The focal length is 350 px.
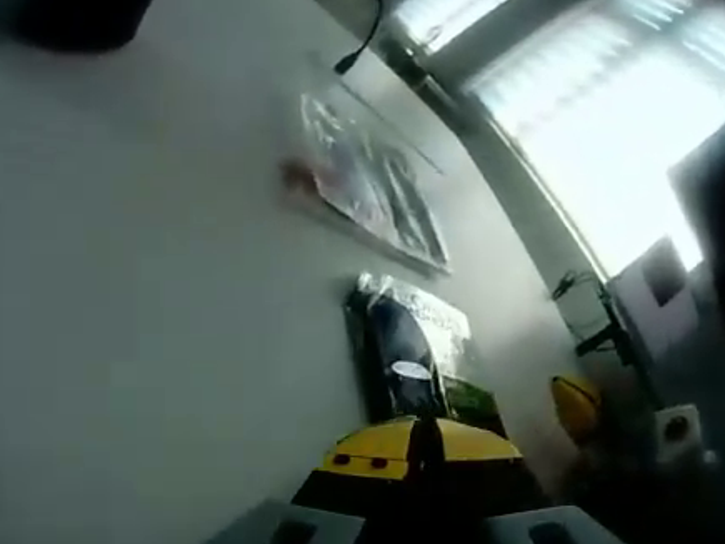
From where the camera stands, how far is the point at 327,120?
1.005 feet

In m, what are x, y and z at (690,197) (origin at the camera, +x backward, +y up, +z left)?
(-0.562, 0.182, -0.793)

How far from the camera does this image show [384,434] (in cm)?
9.8

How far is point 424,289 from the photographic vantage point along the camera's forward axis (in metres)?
0.256

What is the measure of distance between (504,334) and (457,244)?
0.115m

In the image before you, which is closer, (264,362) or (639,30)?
(264,362)

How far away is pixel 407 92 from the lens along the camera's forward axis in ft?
2.942

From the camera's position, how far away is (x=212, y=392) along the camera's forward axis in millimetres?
100

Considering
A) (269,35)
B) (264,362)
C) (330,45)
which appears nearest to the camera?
(264,362)

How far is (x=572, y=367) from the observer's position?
1.693 ft

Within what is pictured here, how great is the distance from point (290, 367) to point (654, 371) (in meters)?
1.106

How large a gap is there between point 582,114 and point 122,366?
1870mm

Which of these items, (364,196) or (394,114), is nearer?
(364,196)

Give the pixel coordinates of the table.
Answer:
(87, 312)

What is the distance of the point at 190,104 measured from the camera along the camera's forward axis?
16.8 centimetres

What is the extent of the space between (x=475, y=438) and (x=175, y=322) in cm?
10.1

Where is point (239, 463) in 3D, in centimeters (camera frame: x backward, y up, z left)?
(-9.1, -5.8, 4.0)

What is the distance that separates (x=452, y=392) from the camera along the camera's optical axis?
179 mm
